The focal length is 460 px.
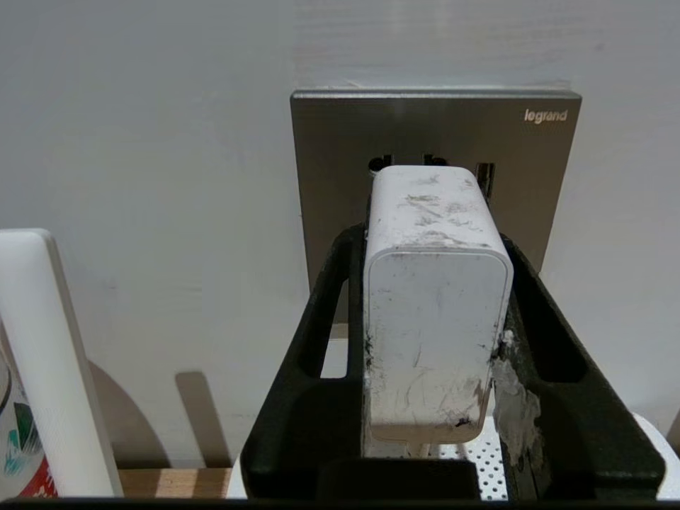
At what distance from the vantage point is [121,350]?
206 mm

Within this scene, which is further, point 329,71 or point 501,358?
point 329,71

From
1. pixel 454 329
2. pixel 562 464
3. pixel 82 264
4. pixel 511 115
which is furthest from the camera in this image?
pixel 82 264

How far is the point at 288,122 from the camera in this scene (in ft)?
0.50

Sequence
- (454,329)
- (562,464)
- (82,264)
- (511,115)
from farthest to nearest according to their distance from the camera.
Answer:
(82,264) → (511,115) → (454,329) → (562,464)

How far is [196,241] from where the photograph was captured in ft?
0.58

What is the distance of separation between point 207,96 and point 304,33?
0.121 ft

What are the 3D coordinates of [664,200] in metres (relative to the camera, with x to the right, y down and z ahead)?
(0.124, -0.021, 0.166)

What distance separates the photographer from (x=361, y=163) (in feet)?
0.50

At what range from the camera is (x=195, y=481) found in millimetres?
240

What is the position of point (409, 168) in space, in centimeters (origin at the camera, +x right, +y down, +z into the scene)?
(1.8, -2.2, 12.0)

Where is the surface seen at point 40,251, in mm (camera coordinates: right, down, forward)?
(-66, -1, 110)

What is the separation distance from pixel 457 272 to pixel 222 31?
0.10m

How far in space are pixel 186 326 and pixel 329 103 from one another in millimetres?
112

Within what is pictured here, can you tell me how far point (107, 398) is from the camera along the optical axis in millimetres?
221

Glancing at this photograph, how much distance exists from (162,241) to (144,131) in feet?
0.14

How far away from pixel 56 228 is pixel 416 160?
5.20 inches

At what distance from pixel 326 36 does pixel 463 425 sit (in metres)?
0.12

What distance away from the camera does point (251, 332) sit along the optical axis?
19.9 centimetres

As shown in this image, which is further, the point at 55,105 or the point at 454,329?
the point at 55,105

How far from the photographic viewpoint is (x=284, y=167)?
162mm

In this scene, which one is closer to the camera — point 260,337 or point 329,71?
point 329,71

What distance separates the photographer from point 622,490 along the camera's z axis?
0.198 feet
